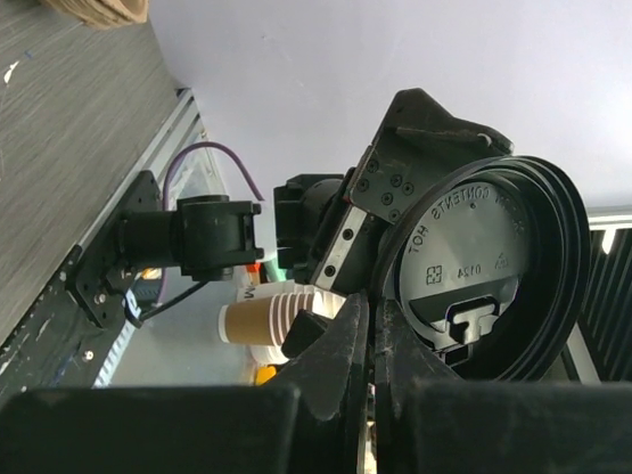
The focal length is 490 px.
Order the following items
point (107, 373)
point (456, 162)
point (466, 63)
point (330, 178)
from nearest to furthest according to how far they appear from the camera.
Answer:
point (456, 162) → point (330, 178) → point (107, 373) → point (466, 63)

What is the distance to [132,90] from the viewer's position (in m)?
0.620

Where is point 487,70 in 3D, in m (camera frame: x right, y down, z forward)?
(0.260, -0.252, 0.714)

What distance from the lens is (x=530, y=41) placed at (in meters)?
0.680

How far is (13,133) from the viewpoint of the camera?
429mm

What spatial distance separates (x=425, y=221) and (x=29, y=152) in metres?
0.414

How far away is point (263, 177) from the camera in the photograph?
88.1 cm

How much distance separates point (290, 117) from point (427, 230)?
0.686m

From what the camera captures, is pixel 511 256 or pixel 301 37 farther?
pixel 301 37

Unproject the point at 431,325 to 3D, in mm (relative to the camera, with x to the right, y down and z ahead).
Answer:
(36, 27, 150)

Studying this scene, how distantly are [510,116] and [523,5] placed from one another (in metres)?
0.171

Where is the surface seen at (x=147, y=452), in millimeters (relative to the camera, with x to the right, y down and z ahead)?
(-11, 14, 33)

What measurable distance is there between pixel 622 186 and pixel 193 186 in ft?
2.406

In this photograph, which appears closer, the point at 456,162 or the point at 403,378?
the point at 403,378

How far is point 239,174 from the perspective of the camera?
0.885m

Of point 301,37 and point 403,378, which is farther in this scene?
point 301,37

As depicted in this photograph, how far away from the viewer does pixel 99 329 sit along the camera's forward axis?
1.697 ft

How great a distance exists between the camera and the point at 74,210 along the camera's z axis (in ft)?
1.643

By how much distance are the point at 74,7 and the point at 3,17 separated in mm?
58

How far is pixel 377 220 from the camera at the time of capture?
0.810 feet

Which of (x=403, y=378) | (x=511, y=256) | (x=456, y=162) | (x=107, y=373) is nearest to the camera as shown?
(x=403, y=378)

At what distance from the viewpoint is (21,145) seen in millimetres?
438

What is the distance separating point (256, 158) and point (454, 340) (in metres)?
0.738
